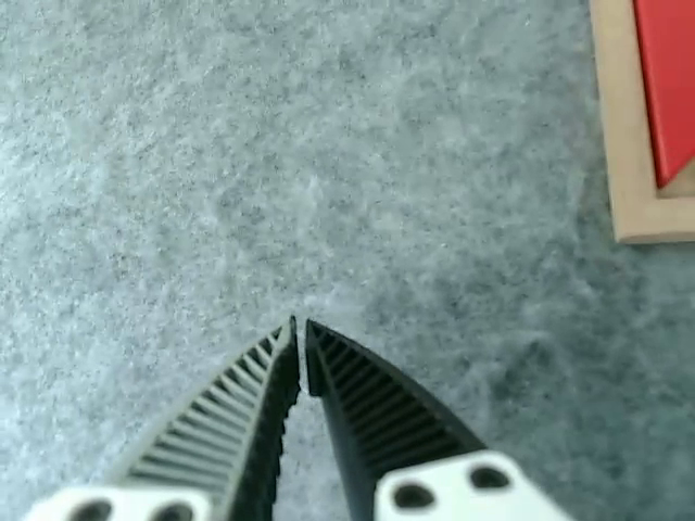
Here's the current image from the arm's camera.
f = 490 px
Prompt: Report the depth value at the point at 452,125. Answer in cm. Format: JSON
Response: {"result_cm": 16}

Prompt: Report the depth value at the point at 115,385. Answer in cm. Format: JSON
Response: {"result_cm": 17}

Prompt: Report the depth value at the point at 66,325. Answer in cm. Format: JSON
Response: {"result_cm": 18}

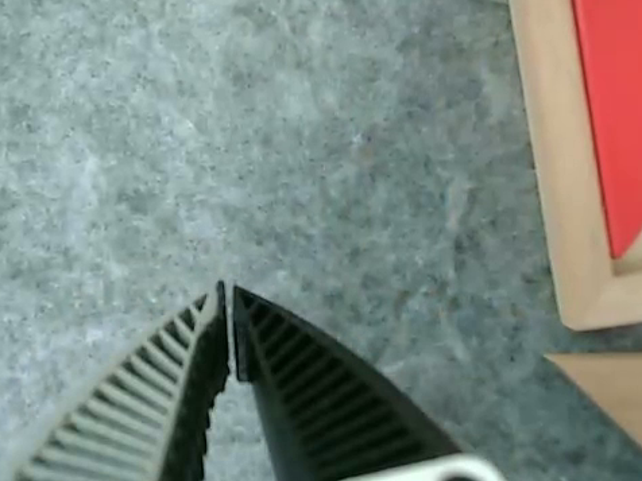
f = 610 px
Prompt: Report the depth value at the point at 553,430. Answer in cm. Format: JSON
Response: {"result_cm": 14}

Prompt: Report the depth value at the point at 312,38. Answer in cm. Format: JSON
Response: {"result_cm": 13}

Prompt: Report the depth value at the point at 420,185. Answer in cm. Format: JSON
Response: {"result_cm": 14}

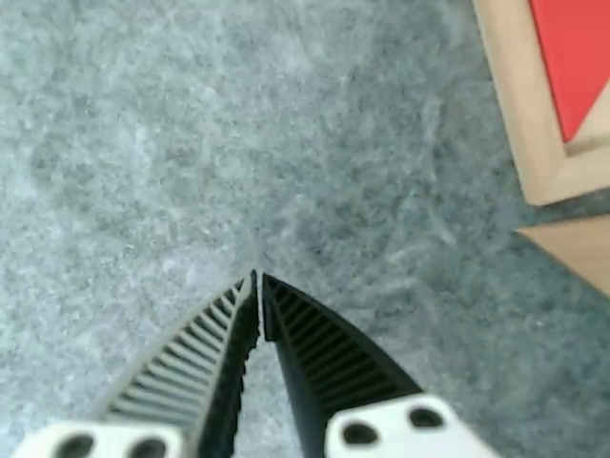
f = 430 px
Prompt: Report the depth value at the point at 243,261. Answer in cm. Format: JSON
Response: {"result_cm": 13}

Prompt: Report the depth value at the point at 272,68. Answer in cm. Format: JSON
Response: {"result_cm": 12}

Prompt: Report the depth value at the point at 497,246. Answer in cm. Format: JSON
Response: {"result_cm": 12}

